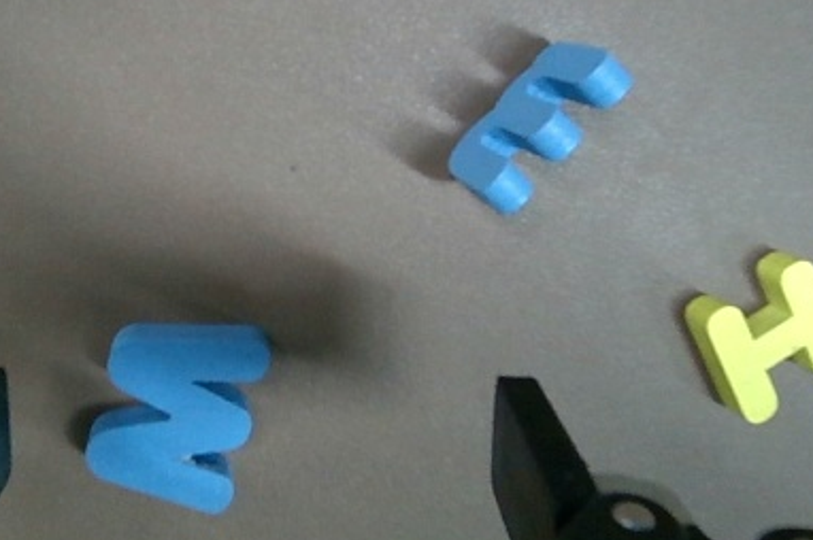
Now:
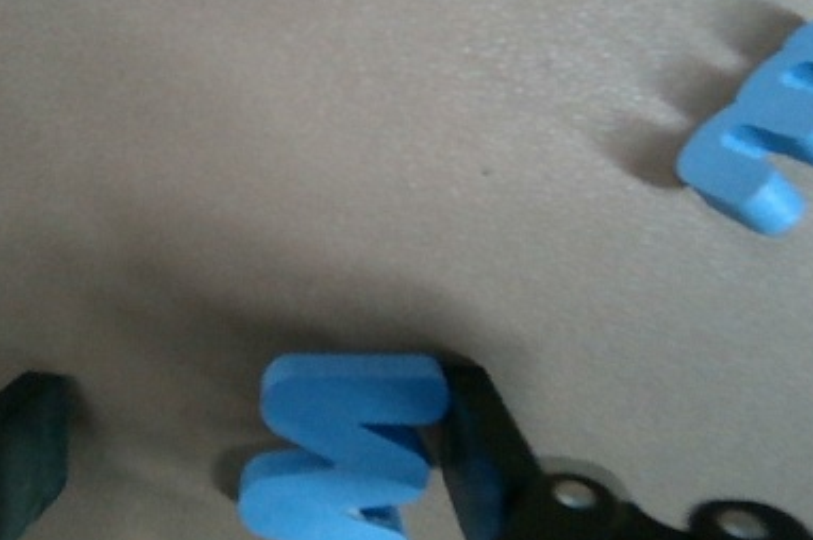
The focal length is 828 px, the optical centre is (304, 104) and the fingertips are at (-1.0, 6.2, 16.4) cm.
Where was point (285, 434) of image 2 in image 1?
[128, 391]
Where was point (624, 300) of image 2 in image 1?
[412, 273]
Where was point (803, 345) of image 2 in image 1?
[559, 307]
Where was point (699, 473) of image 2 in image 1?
[478, 417]
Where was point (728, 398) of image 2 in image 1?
[501, 353]
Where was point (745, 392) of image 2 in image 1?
[514, 347]
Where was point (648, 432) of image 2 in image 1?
[435, 384]
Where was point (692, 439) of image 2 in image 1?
[472, 388]
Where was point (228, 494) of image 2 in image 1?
[78, 445]
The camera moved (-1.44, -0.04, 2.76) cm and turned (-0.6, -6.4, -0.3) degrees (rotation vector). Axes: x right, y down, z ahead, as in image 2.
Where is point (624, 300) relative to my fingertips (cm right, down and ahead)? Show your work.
In image 1: (412, 273)
Lens distortion: small
With the camera's turn undone = (412, 273) rotated by (0.6, 6.4, 0.3) degrees = (507, 268)
Shift in x = 507 − 624 = -117 px
Pixels from centre = 507 − 304 = 203 px
Depth = (focal length × move right − pixels from centre × move ahead) ÷ shift = (828 × (-1.44) − 203 × 2.76) ÷ (-117) = (-1192.32 − 560.28) ÷ (-117) = -1752.6 ÷ (-117) = 15.0 cm
Right of the camera = (x − centre x) × depth ÷ focal length = (624 − 304) × 15.0 ÷ 828 = 5.8 cm
Down from the camera = (y − centre y) × depth ÷ focal length = (300 − 104) × 15.0 ÷ 828 = 3.6 cm
Offset = (right, down, depth) − fingertips = (5.8, 3.6, 15.0) − (-1.0, 6.2, 16.4) = (6.8, -2.6, -1.4) cm
If I closed now, would that point be between the fingertips? no
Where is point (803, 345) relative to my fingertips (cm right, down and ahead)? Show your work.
In image 1: (559, 307)
Lens distortion: small
With the camera's turn undone = (559, 307) rotated by (0.6, 6.4, 0.3) degrees = (662, 308)
Shift in x = 662 − 803 = -141 px
Pixels from centre = 662 − 304 = 358 px
Depth = (focal length × move right − pixels from centre × move ahead) ÷ shift = (828 × (-1.44) − 358 × 2.76) ÷ (-141) = (-1192.32 − 988.08) ÷ (-141) = -2180.4 ÷ (-141) = 15.5 cm
Right of the camera ≈ 9.5 cm
Down from the camera ≈ 4.6 cm
Offset = (right, down, depth) − fingertips = (9.5, 4.6, 15.5) − (-1.0, 6.2, 16.4) = (10.5, -1.6, -0.9) cm
If I closed now, would that point be between the fingertips? no
